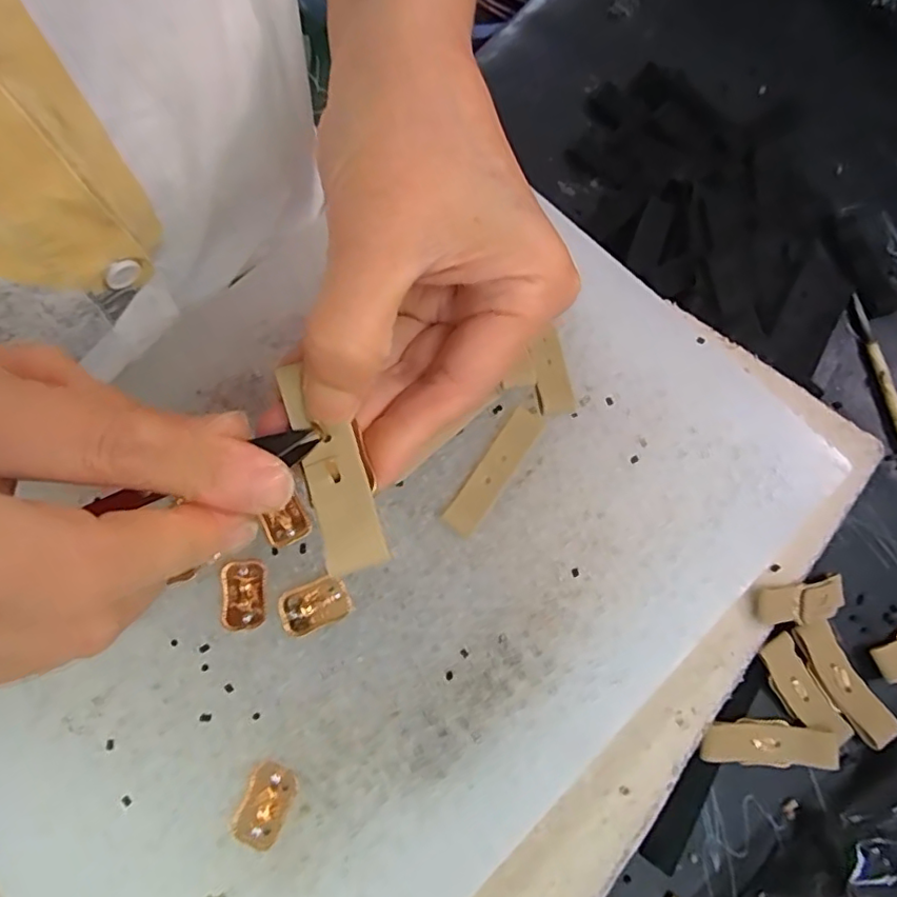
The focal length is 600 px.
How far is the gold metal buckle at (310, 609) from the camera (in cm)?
24.1
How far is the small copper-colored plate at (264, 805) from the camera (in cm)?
22.2
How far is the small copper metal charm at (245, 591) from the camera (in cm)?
24.2
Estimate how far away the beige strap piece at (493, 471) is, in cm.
25.5
